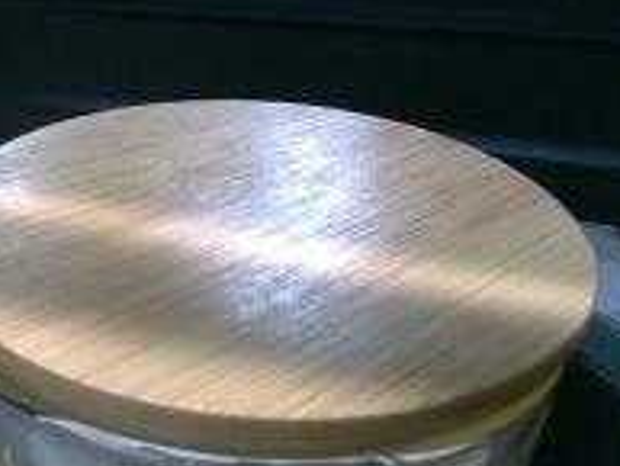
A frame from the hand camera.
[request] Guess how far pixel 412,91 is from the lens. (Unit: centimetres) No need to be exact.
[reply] It's roughly 19 cm from the lens.
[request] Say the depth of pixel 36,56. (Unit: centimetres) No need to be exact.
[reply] Around 20 cm.
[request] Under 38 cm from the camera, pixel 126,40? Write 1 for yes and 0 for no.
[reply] 1
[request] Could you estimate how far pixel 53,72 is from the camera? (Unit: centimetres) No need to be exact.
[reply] Roughly 20 cm from the viewpoint.
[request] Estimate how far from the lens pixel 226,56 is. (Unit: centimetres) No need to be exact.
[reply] Depth: 19 cm.
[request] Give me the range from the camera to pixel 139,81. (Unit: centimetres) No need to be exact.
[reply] 20 cm or so.
